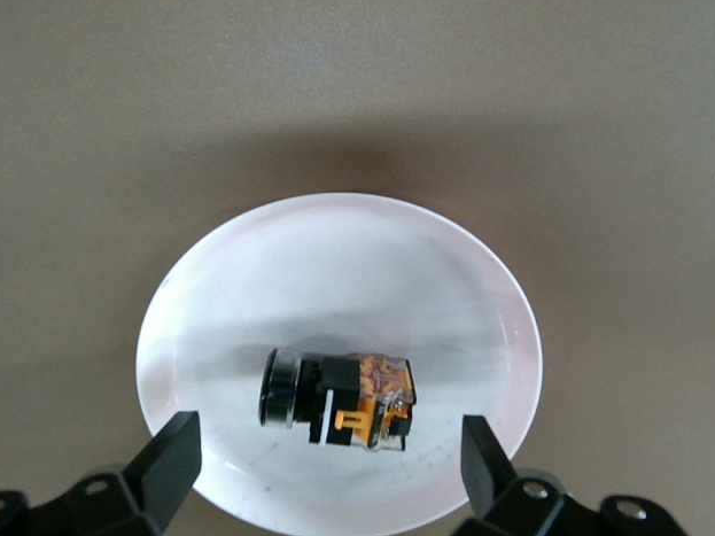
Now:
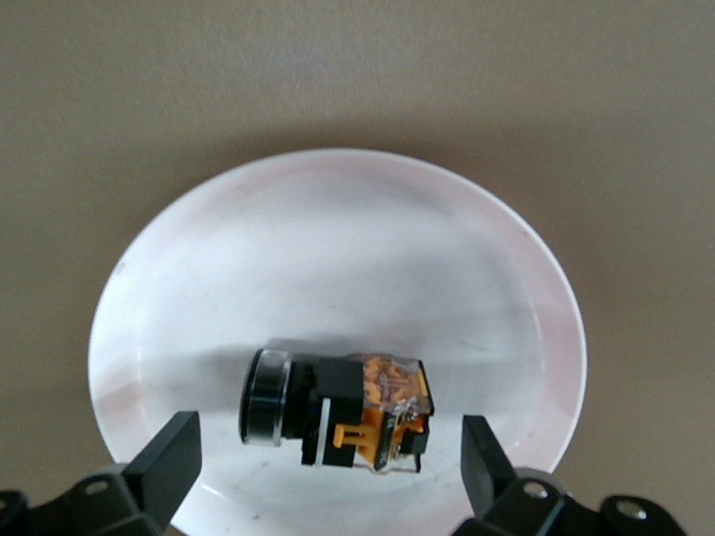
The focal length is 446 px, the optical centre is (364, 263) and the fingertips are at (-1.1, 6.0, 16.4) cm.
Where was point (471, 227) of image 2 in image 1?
[448, 253]
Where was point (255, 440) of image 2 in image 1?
[271, 422]
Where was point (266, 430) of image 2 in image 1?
[281, 415]
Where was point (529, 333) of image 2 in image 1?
[497, 340]
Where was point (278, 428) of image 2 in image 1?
[290, 413]
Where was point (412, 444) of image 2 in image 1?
[398, 427]
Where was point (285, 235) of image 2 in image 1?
[297, 256]
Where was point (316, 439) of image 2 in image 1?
[321, 422]
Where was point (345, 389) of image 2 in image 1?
[345, 383]
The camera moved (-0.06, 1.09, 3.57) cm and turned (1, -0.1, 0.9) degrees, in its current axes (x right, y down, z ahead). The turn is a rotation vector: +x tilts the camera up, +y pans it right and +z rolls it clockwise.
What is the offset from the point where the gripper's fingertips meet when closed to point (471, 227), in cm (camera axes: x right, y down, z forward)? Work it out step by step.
In image 1: (448, 253)
Lens distortion: small
Without the rotation = (448, 253) rotated by (-1, 0.1, -0.9) degrees = (449, 259)
Disparity in y = 259 - 227 = 32 px
Pixels from centre = 259 - 263 = -4 px
Depth = (focal length · move down - pixels from centre · move ahead) / disparity = (446 · 1.09 - (-4) · 3.57) / 32 = (486.14 - (-14.28)) / 32 = 500.42 / 32 = 15.6 cm
Right of the camera = (x - centre x) · depth / focal length = (471 - 364) · 15.6 / 446 = 3.7 cm
Down from the camera = (y - centre y) · depth / focal length = (227 - 263) · 15.6 / 446 = -1.3 cm
From the fingertips = (right, down, depth) - fingertips = (3.7, -1.3, 15.6) - (-1.1, 6.0, 16.4) = (4.8, -7.3, -0.8) cm
Between the fingers? no
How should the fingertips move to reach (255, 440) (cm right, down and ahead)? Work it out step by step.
In image 1: (271, 422)
Lens distortion: small
Without the rotation = (271, 422) rotated by (-1, 0.1, -0.9) degrees = (274, 432)
Disparity in x = 274 - 255 = 19 px
Pixels from centre = 274 - 364 = -90 px
Depth = (focal length · move right - pixels from centre · move ahead) / disparity = (446 · (-0.06) - (-90) · 3.57) / 19 = (-26.76 - (-321.3)) / 19 = 294.54 / 19 = 15.5 cm
Right of the camera = (x - centre x) · depth / focal length = (255 - 364) · 15.5 / 446 = -3.8 cm
Down from the camera = (y - centre y) · depth / focal length = (440 - 263) · 15.5 / 446 = 6.2 cm
From the fingertips = (right, down, depth) - fingertips = (-3.8, 6.2, 15.5) - (-1.1, 6.0, 16.4) = (-2.7, 0.2, -0.9) cm
Between the fingers? maybe
